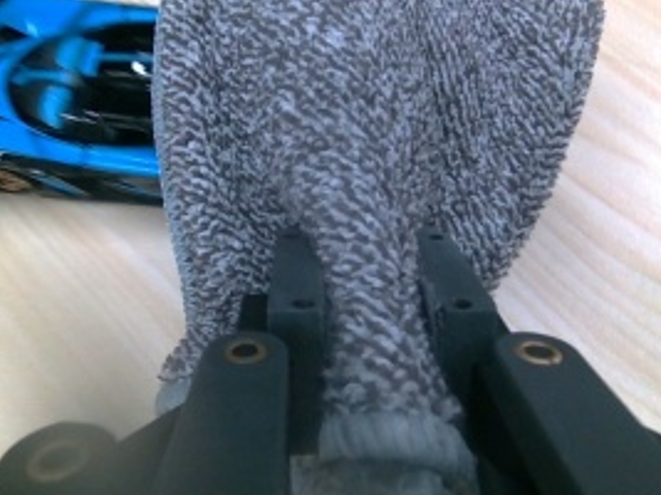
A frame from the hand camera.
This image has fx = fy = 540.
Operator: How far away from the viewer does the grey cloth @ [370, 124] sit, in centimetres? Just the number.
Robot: 10.8
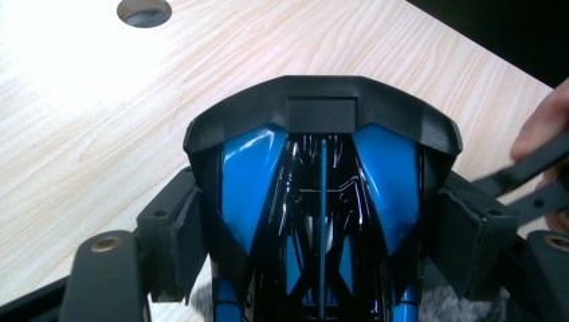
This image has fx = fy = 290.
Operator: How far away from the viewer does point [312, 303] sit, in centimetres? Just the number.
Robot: 7.3
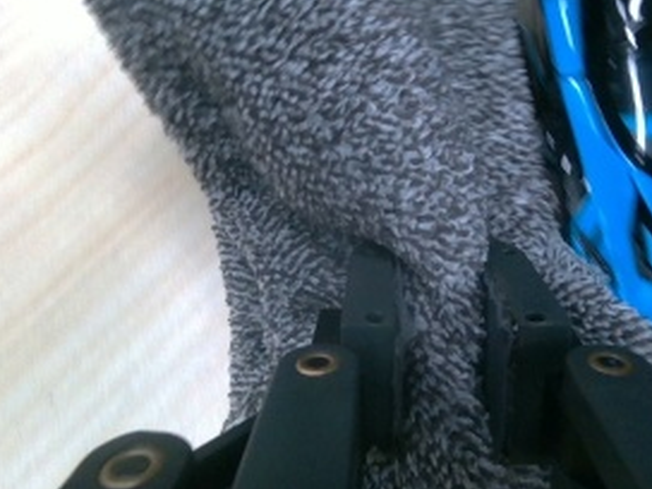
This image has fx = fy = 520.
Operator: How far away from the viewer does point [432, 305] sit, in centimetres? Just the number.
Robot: 8.5
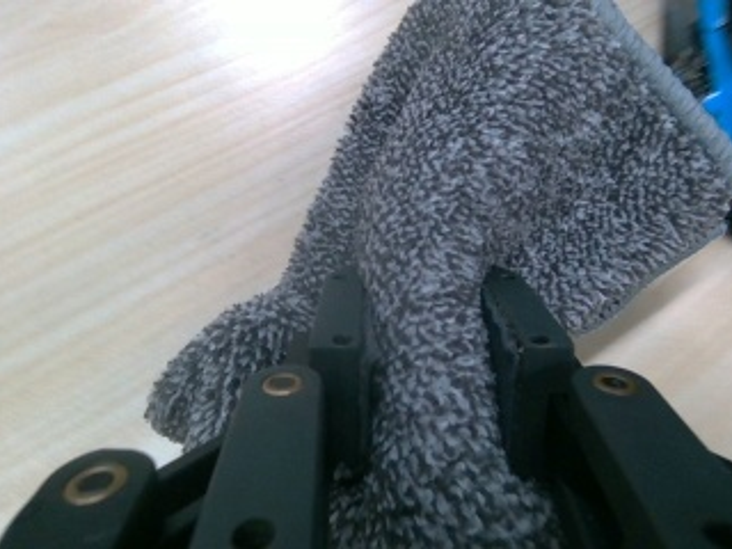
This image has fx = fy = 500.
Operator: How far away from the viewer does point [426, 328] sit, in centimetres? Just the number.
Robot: 8.2
